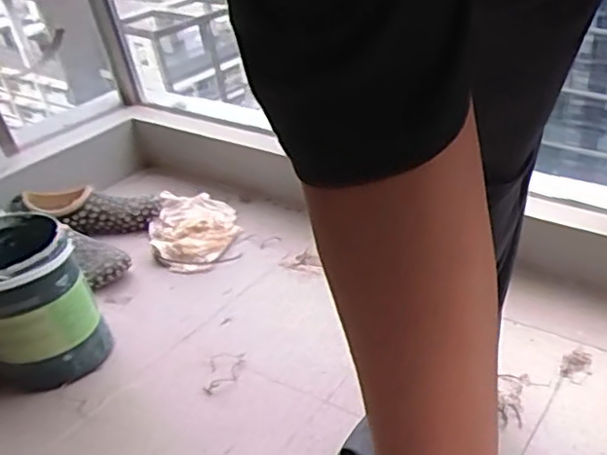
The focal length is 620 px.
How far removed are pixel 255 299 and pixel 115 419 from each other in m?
0.308

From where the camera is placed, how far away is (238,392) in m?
0.948

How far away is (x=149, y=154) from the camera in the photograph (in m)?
1.489

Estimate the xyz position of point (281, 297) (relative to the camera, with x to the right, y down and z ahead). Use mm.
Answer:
(-32, 129, 1110)

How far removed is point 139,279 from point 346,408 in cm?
50.8

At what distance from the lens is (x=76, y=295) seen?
0.993 metres

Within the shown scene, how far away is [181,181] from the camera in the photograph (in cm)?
143.5

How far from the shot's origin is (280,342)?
1.014 meters

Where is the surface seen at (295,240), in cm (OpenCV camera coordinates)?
(-0.6, 3.2, 122.5)

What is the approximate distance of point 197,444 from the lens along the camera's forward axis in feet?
2.868

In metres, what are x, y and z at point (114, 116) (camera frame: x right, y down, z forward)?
(-0.383, -0.220, 1.502)

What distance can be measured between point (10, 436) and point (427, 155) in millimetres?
861

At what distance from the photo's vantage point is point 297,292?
1.112 m

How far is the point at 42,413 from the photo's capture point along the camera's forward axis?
973mm

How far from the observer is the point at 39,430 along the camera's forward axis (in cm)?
94.7
